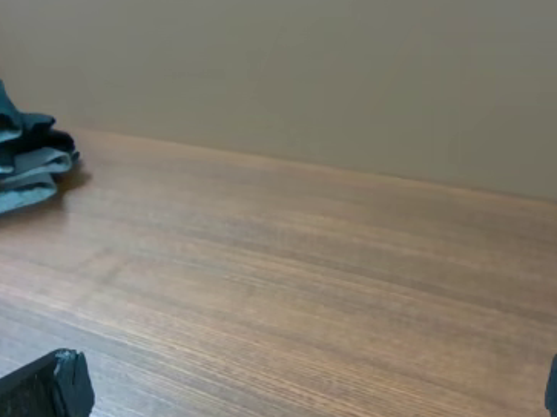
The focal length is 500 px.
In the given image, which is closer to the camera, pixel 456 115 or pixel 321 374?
pixel 321 374

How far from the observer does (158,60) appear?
0.729 metres

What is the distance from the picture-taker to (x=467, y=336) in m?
0.370

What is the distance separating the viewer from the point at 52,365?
8.8 centimetres

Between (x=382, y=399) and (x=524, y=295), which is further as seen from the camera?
(x=524, y=295)

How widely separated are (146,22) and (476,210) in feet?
1.683

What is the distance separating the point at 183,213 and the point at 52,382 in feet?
1.594

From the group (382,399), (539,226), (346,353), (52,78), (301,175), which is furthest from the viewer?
(52,78)

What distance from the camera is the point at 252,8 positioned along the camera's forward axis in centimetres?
62.4

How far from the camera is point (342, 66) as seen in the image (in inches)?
23.75

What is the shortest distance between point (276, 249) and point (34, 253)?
235 millimetres

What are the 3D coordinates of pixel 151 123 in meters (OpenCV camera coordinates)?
(-0.196, -0.133, 0.791)

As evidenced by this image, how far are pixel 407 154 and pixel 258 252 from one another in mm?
249

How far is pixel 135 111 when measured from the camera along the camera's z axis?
2.600 ft

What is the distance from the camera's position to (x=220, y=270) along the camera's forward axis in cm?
46.4

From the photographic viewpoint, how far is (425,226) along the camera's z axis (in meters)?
0.520

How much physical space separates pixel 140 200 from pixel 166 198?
1.19 inches

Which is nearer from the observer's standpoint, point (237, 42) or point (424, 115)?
point (424, 115)

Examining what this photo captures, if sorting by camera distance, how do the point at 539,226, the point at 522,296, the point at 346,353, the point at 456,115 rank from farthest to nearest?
the point at 456,115 → the point at 539,226 → the point at 522,296 → the point at 346,353

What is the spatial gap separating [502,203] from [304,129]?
0.270 meters

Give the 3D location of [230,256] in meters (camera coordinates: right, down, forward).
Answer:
(-0.044, 0.046, 0.485)

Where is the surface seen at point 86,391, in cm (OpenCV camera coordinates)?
(-3.7, 3.5, 10.0)

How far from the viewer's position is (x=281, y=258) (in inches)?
18.82
